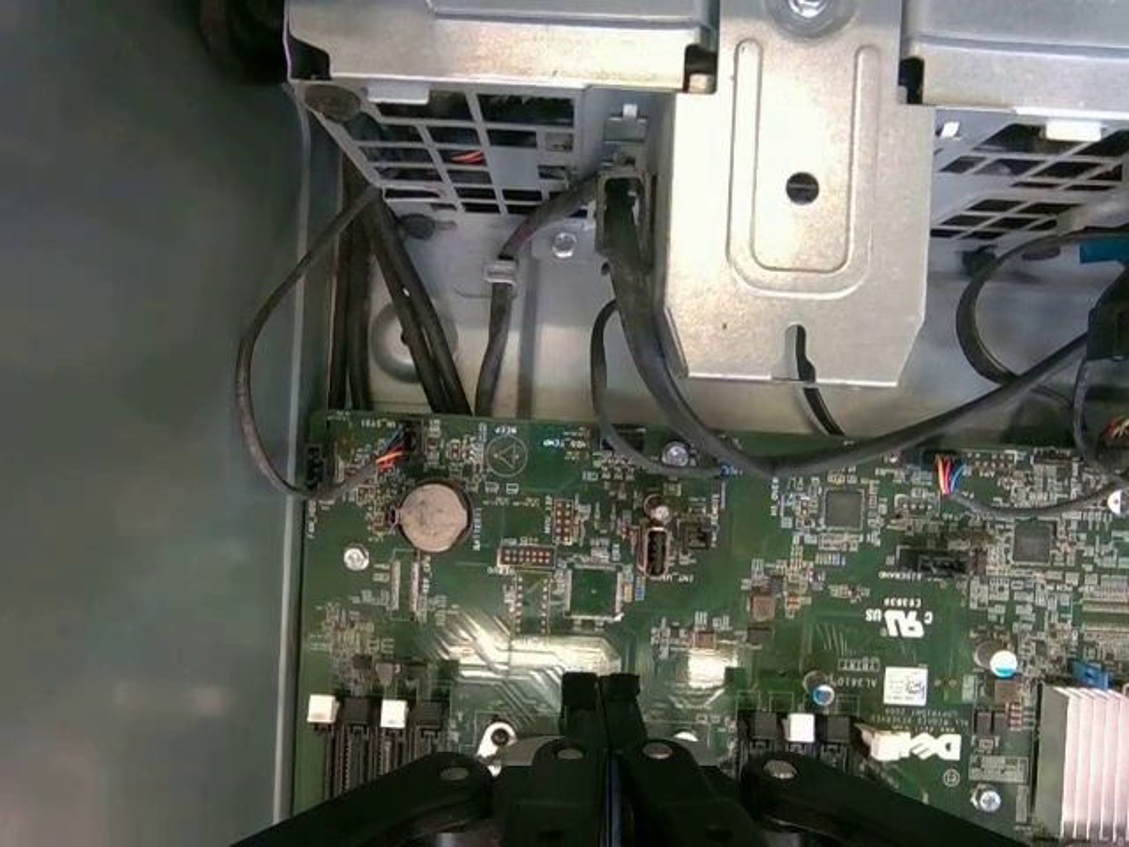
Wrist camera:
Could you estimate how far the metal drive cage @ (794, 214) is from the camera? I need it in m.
0.128 metres.

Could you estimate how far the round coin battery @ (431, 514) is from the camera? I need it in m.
0.205 metres.

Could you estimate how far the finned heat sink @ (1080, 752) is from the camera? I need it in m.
0.201 metres.

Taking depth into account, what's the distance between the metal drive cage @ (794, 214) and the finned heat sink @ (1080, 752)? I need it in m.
0.187 metres.

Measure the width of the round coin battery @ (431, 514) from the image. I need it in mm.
22 millimetres.

